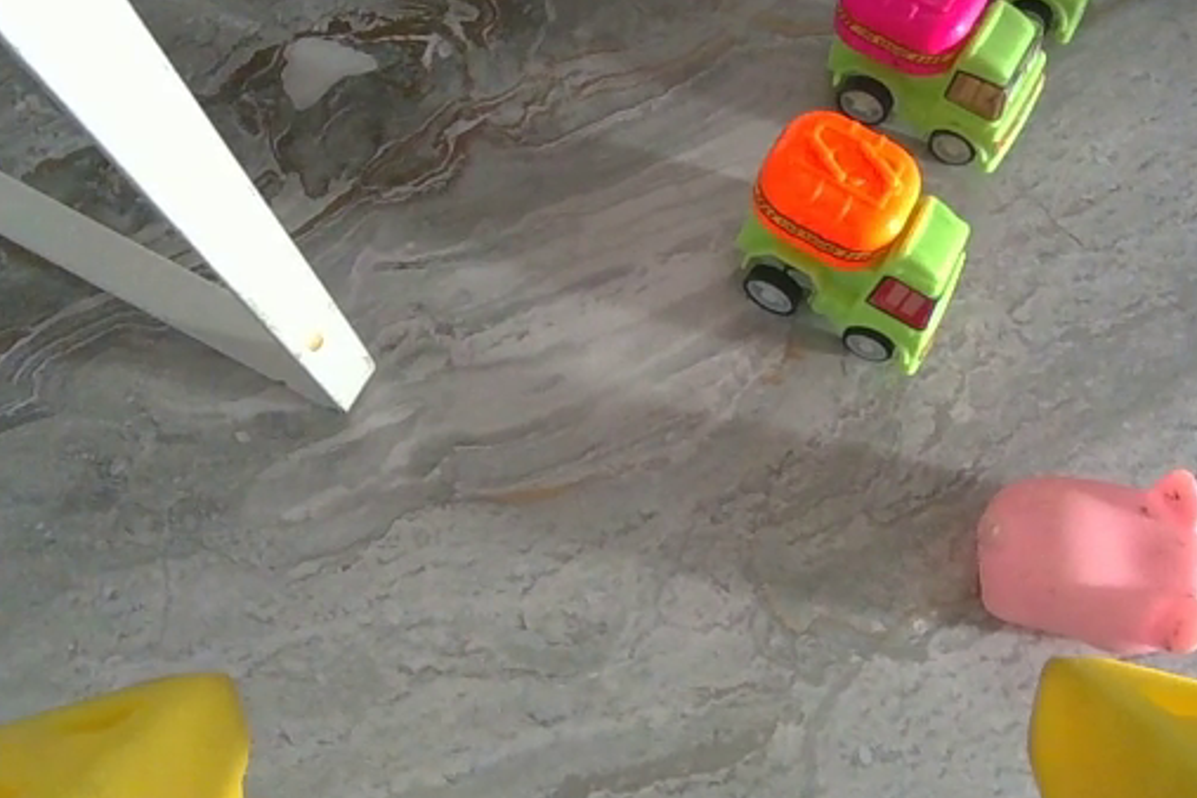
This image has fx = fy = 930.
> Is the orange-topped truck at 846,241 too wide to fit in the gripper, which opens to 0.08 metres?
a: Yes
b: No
b
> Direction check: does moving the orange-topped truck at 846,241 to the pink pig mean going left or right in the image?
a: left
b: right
b
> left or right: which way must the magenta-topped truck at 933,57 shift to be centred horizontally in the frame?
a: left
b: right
a
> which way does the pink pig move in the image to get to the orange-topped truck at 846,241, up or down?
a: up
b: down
a
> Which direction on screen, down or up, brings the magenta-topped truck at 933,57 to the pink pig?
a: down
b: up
a
